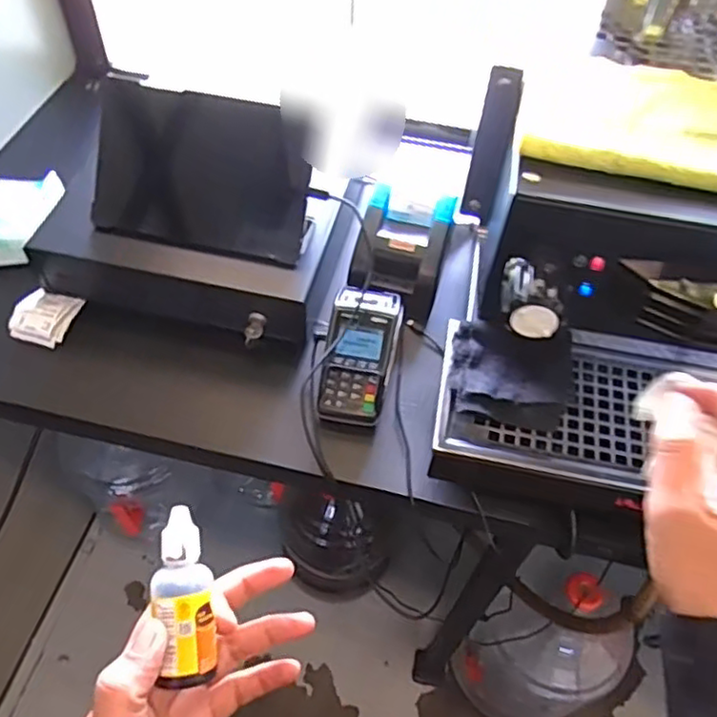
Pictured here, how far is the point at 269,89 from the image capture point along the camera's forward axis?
1.360m

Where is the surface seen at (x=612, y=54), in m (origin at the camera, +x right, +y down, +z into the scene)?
(0.216, -0.258, 0.553)

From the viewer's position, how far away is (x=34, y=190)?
0.857 metres

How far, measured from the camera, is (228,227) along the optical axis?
1637mm

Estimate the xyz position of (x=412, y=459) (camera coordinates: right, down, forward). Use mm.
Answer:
(59, 110, 715)

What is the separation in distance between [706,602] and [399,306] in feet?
1.635

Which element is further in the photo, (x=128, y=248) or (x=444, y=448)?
(x=128, y=248)

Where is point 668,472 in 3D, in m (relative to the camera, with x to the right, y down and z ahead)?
(0.159, 0.058, 0.333)

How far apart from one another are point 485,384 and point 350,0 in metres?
1.018

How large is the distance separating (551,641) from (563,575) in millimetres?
175

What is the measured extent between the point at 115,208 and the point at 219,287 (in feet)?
2.063

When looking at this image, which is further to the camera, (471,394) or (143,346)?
(143,346)

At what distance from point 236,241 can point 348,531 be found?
788 millimetres

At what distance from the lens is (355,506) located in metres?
1.275

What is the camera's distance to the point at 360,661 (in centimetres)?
146.8

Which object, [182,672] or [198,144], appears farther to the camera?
[198,144]

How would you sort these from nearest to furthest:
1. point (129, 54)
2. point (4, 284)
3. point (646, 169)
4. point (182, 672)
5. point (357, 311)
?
1. point (182, 672)
2. point (646, 169)
3. point (357, 311)
4. point (4, 284)
5. point (129, 54)

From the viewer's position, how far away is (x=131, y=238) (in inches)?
31.26

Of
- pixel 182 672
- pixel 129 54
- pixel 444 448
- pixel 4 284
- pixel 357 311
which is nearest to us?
pixel 182 672

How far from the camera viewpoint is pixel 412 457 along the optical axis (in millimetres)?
716

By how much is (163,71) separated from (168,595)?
1132mm

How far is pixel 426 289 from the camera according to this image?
808 mm

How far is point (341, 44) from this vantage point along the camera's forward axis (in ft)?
4.410
